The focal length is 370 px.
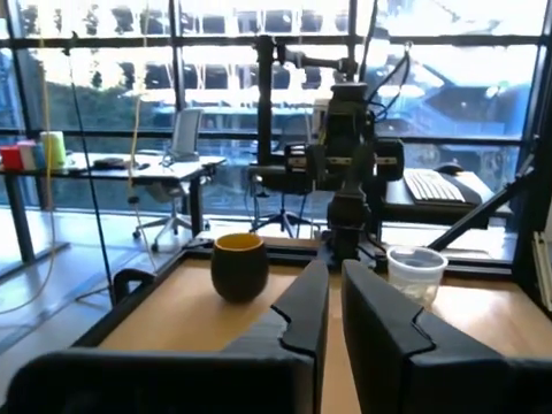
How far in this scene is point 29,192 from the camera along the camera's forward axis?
373.9 cm

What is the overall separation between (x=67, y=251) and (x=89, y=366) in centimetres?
350.7

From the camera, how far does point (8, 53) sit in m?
3.46

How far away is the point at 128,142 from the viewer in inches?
139.51

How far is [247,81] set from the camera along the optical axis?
3.33 metres

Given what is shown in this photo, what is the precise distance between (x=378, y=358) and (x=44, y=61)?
412.9cm

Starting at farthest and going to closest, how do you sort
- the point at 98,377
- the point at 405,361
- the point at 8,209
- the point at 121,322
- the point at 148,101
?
the point at 8,209
the point at 148,101
the point at 121,322
the point at 405,361
the point at 98,377

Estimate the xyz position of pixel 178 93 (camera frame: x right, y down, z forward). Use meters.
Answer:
(-0.878, -1.028, 3.420)

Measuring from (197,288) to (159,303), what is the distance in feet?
0.27

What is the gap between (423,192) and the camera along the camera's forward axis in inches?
43.56

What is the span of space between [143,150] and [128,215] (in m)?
0.66

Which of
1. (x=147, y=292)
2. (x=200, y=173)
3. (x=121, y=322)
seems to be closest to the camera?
(x=121, y=322)

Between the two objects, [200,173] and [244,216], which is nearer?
[200,173]

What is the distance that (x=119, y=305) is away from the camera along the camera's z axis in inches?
25.40

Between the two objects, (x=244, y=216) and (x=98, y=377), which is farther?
(x=244, y=216)

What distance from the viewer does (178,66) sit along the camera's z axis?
3.35 meters

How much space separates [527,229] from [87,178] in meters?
2.11

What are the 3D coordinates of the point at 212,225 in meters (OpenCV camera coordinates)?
(-0.572, 0.172, 3.388)

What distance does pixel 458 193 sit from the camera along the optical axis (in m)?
1.10

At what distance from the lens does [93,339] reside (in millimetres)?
556

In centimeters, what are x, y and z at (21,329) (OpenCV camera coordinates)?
(-138.4, 66.7, 205.2)

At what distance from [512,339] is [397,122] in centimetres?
298.9

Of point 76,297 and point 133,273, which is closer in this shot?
point 133,273
